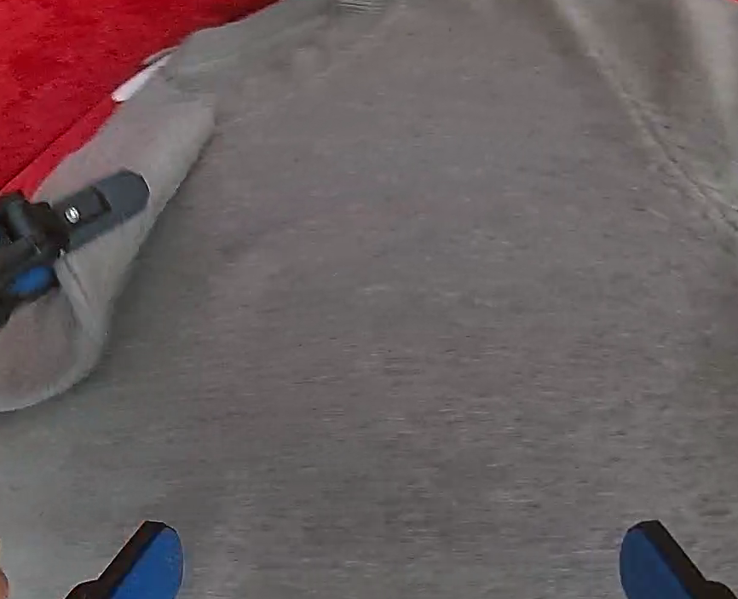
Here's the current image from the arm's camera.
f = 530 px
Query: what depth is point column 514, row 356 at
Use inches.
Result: 6.4
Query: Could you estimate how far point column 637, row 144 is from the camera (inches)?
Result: 6.5
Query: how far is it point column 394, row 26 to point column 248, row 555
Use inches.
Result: 9.6
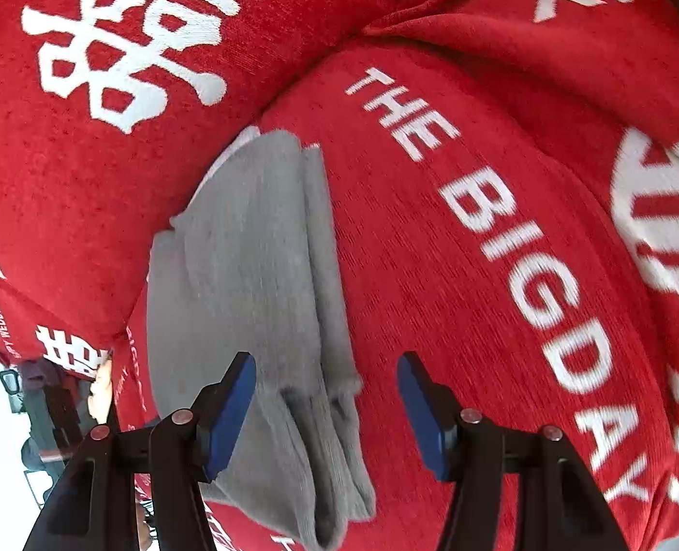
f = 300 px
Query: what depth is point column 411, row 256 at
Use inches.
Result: 5.4
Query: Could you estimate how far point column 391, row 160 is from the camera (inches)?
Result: 5.9
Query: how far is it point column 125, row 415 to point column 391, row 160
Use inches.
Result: 36.1
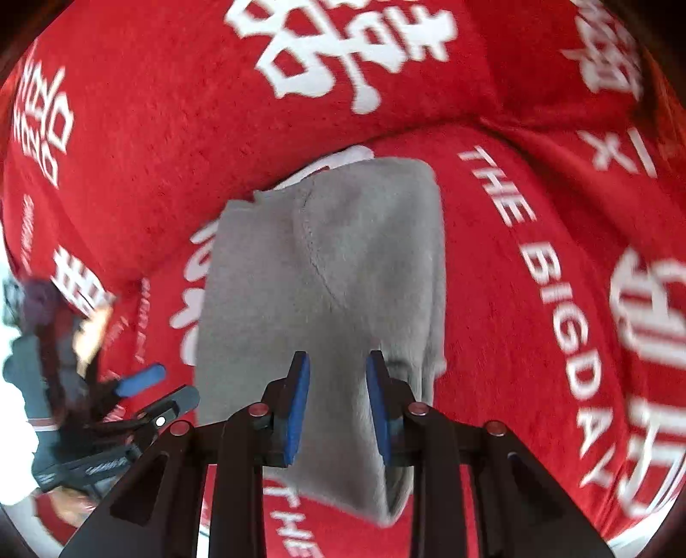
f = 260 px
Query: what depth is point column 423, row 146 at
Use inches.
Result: 8.6
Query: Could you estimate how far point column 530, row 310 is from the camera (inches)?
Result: 5.4
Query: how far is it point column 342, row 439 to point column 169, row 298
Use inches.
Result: 15.2
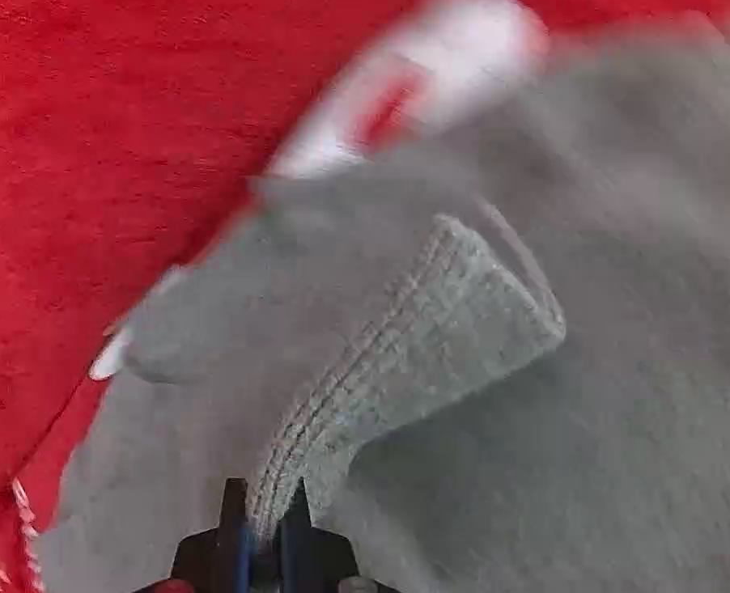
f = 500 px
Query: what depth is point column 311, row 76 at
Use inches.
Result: 7.1
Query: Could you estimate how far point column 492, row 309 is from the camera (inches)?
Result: 4.6
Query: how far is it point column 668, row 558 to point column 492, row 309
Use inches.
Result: 3.3
